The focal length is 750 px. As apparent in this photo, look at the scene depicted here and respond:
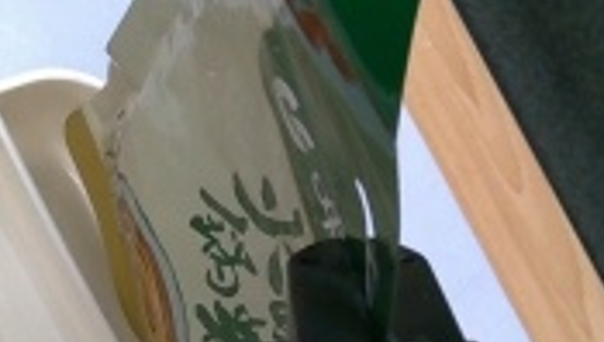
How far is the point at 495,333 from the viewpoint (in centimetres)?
33.1

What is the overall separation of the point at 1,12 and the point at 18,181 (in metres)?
0.074

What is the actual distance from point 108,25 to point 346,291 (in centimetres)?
21.6

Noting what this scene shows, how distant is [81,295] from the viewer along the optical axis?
0.784 feet

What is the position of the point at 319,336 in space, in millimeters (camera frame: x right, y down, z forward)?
(2, 19, 83)

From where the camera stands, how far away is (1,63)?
0.261 metres

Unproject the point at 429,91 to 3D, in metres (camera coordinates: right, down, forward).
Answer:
(0.061, -0.037, 0.366)

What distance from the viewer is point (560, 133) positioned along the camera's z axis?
1342 millimetres

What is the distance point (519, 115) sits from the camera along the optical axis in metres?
1.308

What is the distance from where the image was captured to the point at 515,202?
377 millimetres

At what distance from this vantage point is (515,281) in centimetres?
36.2

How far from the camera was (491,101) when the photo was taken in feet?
1.272

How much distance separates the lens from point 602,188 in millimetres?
1355

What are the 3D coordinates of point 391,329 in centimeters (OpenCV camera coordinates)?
(1.0, 1.8, 8.5)
